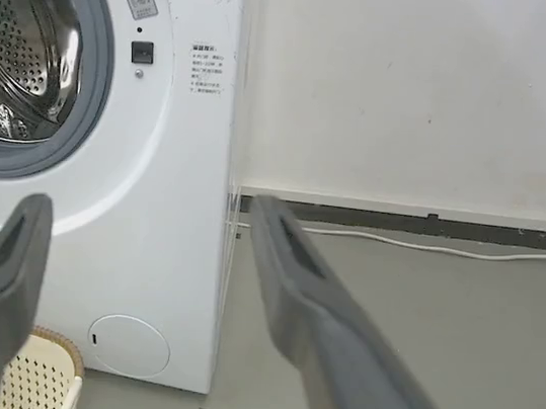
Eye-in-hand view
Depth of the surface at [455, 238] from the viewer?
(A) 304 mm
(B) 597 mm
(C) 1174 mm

(C) 1174 mm

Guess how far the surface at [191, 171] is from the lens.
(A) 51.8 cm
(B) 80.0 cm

(A) 51.8 cm

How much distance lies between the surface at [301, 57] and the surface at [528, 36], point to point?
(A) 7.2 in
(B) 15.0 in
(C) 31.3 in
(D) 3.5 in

(B) 15.0 in

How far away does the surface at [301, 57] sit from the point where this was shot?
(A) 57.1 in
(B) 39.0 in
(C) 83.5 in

(B) 39.0 in

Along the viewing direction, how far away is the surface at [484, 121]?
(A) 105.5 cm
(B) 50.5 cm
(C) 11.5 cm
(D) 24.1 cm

(A) 105.5 cm

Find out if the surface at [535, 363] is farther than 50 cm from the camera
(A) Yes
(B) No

(A) Yes

